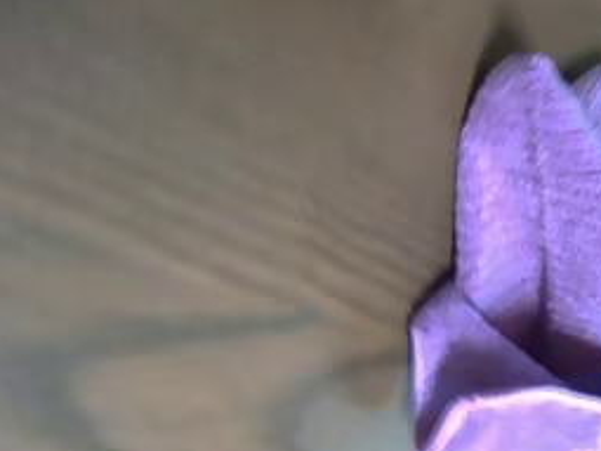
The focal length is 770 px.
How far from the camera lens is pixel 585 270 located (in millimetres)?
305

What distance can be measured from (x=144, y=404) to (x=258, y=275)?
0.188ft

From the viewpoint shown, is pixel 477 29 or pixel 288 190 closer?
pixel 288 190

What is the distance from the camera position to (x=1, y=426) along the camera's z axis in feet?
0.784

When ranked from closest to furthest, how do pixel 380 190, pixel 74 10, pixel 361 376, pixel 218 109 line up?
pixel 74 10, pixel 218 109, pixel 380 190, pixel 361 376

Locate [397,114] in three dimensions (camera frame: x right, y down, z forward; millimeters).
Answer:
(38, -43, 297)

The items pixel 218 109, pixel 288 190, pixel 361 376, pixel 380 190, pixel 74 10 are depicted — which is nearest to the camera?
pixel 74 10

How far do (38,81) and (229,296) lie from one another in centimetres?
9.3

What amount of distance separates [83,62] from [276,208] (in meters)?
0.080

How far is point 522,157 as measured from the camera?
0.994 feet

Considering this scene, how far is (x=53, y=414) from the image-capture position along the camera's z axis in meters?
0.248

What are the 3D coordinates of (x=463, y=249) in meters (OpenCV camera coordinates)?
(0.071, 0.010, 0.325)

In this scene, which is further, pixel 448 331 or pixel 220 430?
pixel 448 331

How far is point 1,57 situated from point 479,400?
0.645 ft

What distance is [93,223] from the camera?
9.44 inches

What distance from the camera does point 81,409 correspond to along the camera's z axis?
25.2cm

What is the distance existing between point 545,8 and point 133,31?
0.622 feet

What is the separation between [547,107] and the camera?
11.08 inches

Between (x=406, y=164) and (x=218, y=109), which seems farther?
(x=406, y=164)

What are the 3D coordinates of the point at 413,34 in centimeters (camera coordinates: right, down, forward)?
(4.4, -7.2, 29.2)

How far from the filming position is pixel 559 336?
1.101 feet

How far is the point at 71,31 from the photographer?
222 mm
